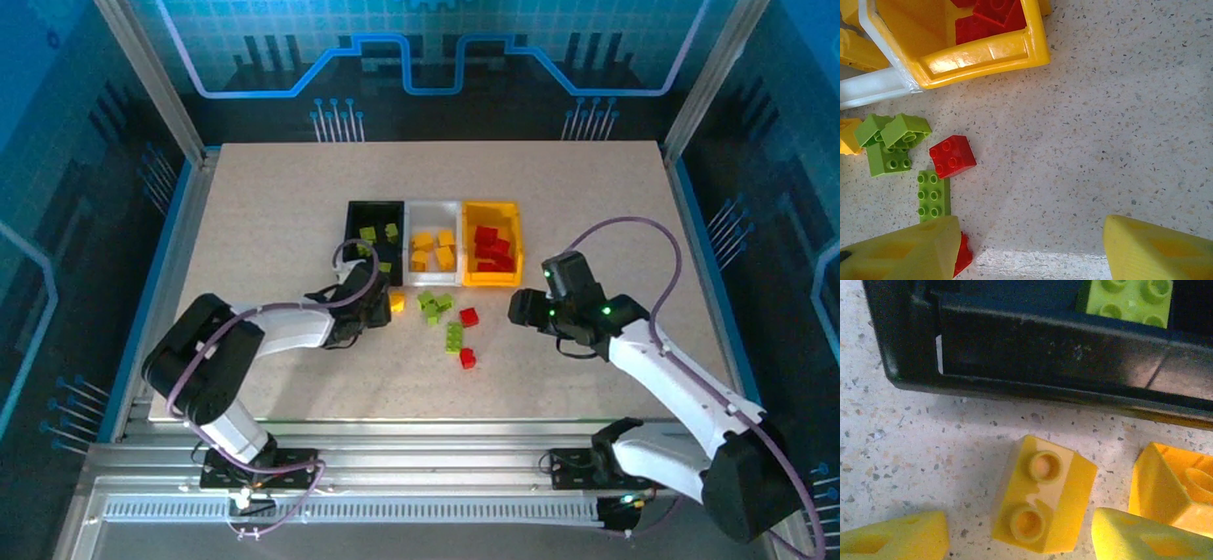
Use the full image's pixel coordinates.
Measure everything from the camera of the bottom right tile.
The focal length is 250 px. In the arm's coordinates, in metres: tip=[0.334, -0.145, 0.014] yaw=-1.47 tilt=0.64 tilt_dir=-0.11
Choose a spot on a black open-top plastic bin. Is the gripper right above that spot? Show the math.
Black open-top plastic bin: at (1051, 356)
Where the gripper would land: (1017, 520)
Error right in the image ≈ 0.004 m
Error up in the image ≈ 0.049 m
Image right, in the arm's axes = (cos(yaw), sin(yaw)) = (cos(-1.47), sin(-1.47)) = (0.101, -0.995)
Image up, in the arm's axes = (-sin(yaw), cos(yaw)) = (0.995, 0.101)
Move = error right * image right + error up * image up = 0.004 * (0.101, -0.995) + 0.049 * (0.995, 0.101) = (0.049, 0.001) m
New position = tip + move = (0.334, -0.145) + (0.049, 0.001) = (0.383, -0.144) m
Distance to move = sqrt(0.049^2 + 0.001^2) = 0.049 m
Lined up (within 0.02 m)? 0.049 >= 0.02, so no
